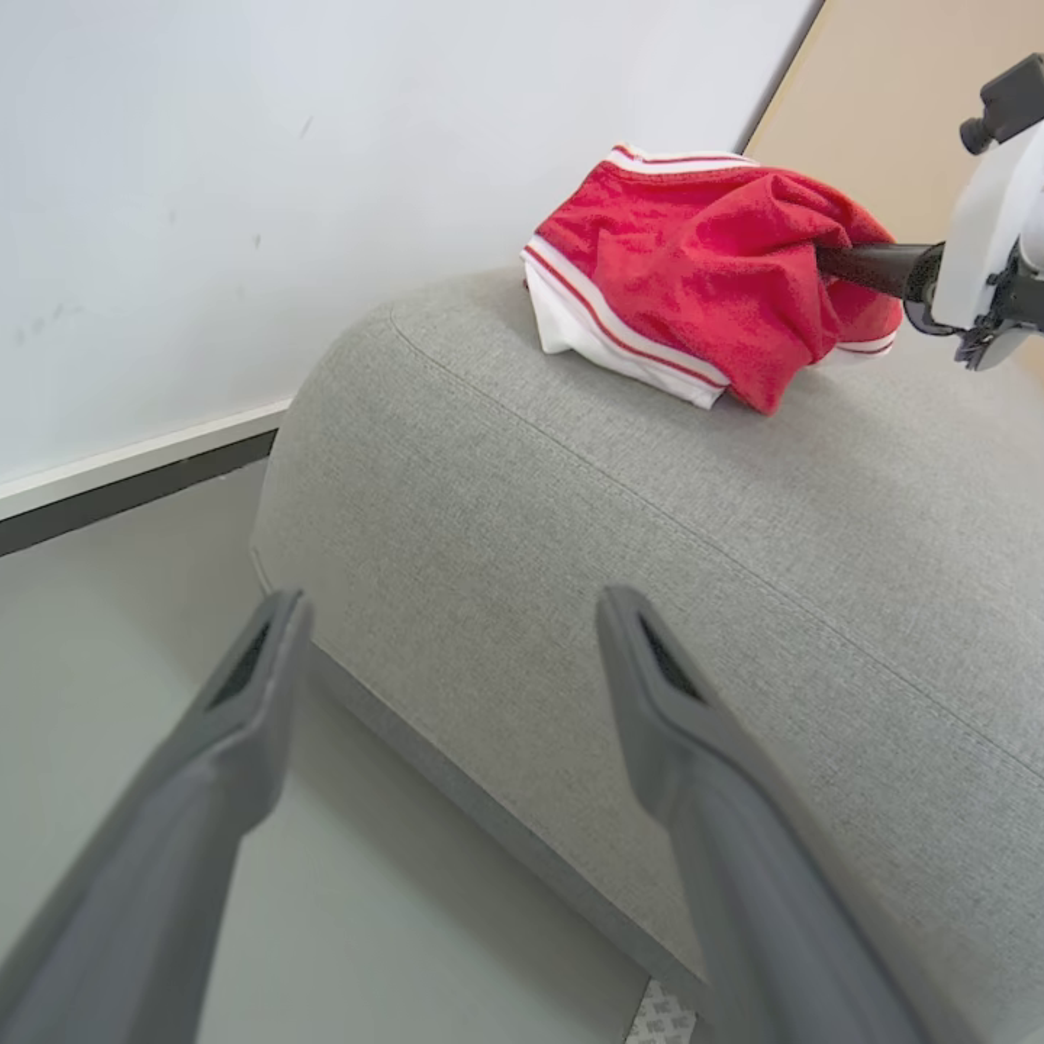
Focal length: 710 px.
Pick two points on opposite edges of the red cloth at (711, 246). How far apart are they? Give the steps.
Real size ≈ 20.8 cm
Opposite edges: (593, 171), (877, 351)
Size in the image = sqrt((877 - 593)^2 + (351 - 171)^2) = 336 px
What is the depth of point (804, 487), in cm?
38.3
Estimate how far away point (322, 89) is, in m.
0.57
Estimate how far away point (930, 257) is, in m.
0.36
